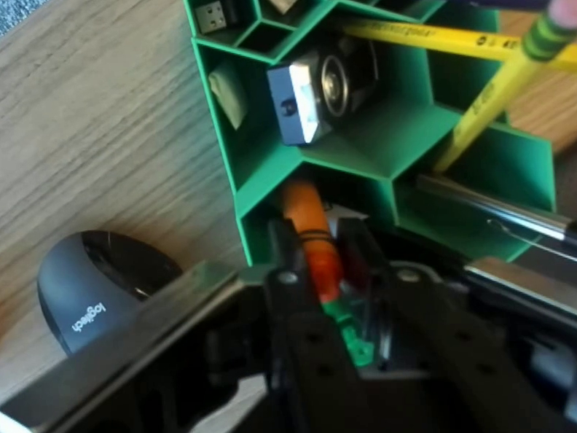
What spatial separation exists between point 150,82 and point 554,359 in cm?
19.3

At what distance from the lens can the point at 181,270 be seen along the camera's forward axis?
0.883 feet

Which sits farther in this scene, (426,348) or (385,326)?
(385,326)

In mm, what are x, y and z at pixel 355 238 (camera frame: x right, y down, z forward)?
(19, 6, 155)

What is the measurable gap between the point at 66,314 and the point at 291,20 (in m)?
0.165

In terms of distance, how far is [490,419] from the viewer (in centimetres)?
8.0

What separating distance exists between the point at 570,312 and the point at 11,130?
9.14 inches

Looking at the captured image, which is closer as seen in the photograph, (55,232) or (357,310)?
(357,310)

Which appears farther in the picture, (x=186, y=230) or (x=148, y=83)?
(x=186, y=230)

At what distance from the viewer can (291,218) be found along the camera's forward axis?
17.3 cm

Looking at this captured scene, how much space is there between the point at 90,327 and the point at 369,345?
0.495 feet

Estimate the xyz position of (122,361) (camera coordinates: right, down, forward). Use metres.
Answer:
(-0.030, 0.026, 0.095)

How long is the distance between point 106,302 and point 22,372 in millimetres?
92

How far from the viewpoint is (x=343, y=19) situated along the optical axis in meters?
0.196

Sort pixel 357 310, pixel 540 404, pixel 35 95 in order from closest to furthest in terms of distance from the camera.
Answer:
pixel 540 404 < pixel 357 310 < pixel 35 95

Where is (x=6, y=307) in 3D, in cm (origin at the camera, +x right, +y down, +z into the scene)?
(-14.9, 4.8, 26.9)

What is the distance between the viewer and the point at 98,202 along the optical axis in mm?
256

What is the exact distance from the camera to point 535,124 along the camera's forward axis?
0.865 feet

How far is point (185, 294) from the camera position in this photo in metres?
0.118

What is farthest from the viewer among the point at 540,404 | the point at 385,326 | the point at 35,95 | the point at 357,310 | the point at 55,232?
the point at 55,232

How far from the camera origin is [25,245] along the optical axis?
25.9 centimetres

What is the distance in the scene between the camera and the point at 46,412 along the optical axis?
0.082 metres

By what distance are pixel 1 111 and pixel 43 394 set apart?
0.637 ft
